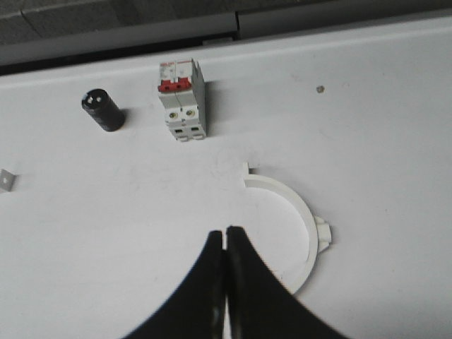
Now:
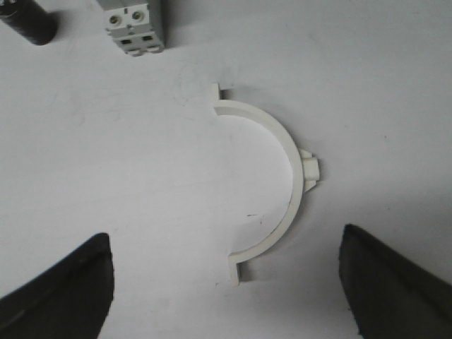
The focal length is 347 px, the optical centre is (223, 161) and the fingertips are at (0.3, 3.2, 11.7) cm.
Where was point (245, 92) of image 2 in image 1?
[269, 171]
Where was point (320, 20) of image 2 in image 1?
[328, 119]
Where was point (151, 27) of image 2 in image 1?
[199, 121]
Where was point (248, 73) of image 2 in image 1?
[271, 156]
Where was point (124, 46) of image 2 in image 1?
[176, 134]
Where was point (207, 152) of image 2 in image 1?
[237, 216]
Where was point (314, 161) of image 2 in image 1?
[326, 226]
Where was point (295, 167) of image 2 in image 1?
[311, 232]
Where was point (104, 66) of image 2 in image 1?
[158, 148]
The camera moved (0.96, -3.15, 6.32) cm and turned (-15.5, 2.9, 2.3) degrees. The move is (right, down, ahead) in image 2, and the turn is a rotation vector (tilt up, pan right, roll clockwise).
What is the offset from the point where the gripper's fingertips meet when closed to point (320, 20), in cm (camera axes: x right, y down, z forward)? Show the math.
Match in image 1: (328, 119)
Lens distortion: small
Corrected for the turn = (328, 119) rotated by (15.5, -2.9, -2.3) degrees = (312, 15)
Parallax in x = 312 - 320 = -8 px, too small to triangulate
Depth by eye ≈ 29.0 cm
Right of the camera = (x - centre x) × depth / focal length = (320 - 223) × 29.0 / 347 = 8.1 cm
Down from the camera = (y - centre y) × depth / focal length = (20 - 161) × 29.0 / 347 = -11.8 cm
Offset = (right, down, depth) - fingertips = (8.1, -11.8, 29.0) - (0.3, 3.2, 11.7) = (7.8, -15.0, 17.3) cm
If I closed now, would that point be between the fingertips? no
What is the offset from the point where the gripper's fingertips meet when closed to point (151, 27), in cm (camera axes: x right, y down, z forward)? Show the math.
Match in image 1: (199, 121)
Lens distortion: small
Corrected for the turn = (199, 121) rotated by (15.5, -2.9, -2.3) degrees = (175, 21)
Parallax in x = 175 - 151 = 24 px
Pixels from centre = 175 - 223 = -48 px
Depth = (focal length × move right - pixels from centre × move ahead) / parallax = (347 × 0.96 - (-48) × 6.32) / 24 = (333.12 - (-303.36)) / 24 = 636.48 / 24 = 26.5 cm
Right of the camera = (x - centre x) × depth / focal length = (151 - 223) × 26.5 / 347 = -5.5 cm
Down from the camera = (y - centre y) × depth / focal length = (27 - 161) × 26.5 / 347 = -10.2 cm
Offset = (right, down, depth) - fingertips = (-5.5, -10.2, 26.5) - (0.3, 3.2, 11.7) = (-5.8, -13.4, 14.8) cm
If I closed now, would that point be between the fingertips? no
